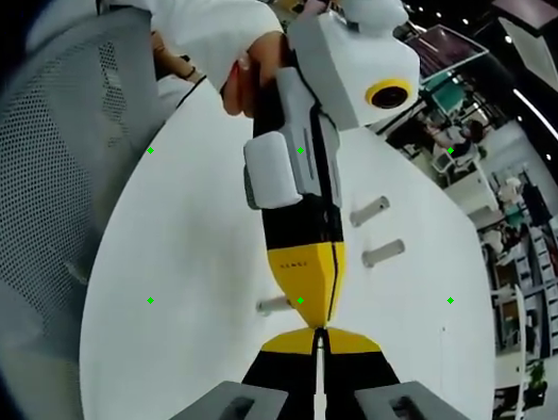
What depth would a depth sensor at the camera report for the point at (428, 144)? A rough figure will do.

I'd estimate 74 in.

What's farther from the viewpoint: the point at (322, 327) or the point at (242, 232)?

The point at (242, 232) lies farther out.

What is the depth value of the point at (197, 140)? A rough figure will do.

11 in from the camera.

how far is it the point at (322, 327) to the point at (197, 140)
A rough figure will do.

Roughly 10 in.

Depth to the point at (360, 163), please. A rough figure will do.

That's 17 in.

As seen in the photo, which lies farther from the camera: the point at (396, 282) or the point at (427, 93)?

The point at (427, 93), it's more distant.

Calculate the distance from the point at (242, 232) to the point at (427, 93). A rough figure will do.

It comes to 71 in.

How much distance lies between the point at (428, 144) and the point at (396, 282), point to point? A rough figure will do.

The distance is about 86 in.

